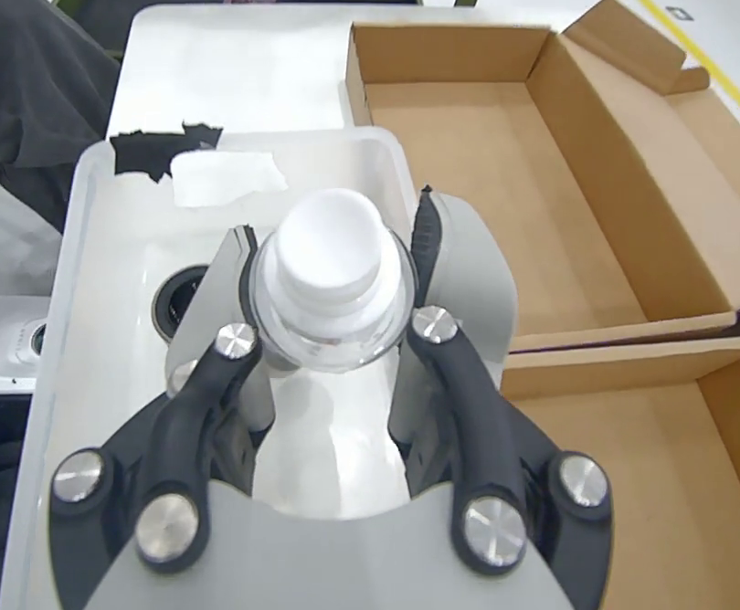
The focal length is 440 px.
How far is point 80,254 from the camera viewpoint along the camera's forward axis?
0.732ft

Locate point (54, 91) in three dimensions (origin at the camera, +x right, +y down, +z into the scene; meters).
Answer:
(-0.340, -0.224, 0.416)

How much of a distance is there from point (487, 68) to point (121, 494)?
0.493 m

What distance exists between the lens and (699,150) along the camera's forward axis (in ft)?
1.537

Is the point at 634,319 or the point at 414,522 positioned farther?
the point at 634,319

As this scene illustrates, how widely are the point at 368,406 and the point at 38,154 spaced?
450 mm

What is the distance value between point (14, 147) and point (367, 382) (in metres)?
0.470

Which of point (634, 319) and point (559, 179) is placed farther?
point (559, 179)

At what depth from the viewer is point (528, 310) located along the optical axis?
348mm

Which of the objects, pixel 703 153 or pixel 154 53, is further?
pixel 703 153

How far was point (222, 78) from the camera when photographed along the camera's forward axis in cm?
42.0

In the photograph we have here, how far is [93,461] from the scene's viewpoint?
7.4 cm

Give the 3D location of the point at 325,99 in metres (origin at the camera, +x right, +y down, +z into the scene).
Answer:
(-0.047, -0.211, 0.424)

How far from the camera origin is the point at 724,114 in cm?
49.0

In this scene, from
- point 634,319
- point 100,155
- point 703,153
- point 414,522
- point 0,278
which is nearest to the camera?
point 414,522

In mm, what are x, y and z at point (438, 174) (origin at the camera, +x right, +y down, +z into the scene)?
(62, -120, 394)

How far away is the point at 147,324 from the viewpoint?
12.18 inches

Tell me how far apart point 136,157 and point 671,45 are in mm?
566

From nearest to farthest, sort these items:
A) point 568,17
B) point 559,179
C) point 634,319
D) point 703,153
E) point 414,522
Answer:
point 414,522, point 634,319, point 559,179, point 703,153, point 568,17

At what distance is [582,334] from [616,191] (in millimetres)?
173

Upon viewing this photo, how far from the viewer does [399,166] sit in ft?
0.889

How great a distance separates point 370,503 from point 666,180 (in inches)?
13.03

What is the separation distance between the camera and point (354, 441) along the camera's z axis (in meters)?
0.298
